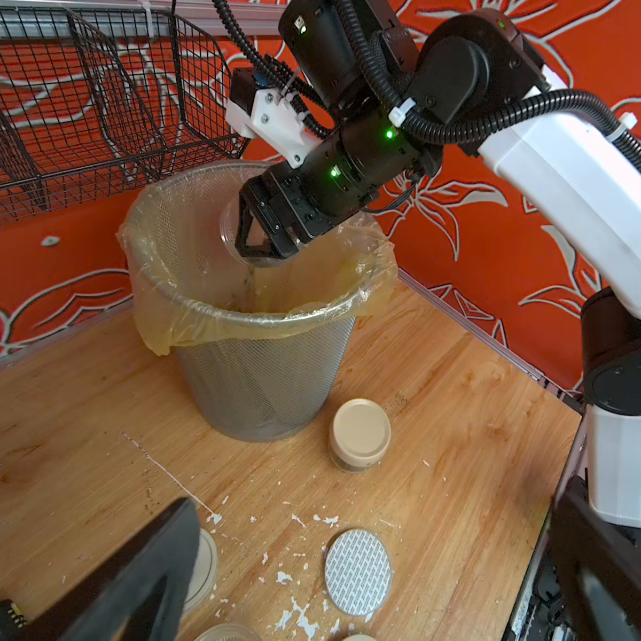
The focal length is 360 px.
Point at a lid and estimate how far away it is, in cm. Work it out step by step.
Location: (360, 428)
Endpoints: (331, 432), (390, 432)
Size in pixels = 390 - 331 = 59 px
Physical size ≈ 8.0 cm
Distance = focal length · physical size / size in pixels = 360 · 8.0 / 59 = 48.8 cm
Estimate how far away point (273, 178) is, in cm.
31.2
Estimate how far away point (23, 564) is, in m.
0.381
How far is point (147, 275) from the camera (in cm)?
31.3
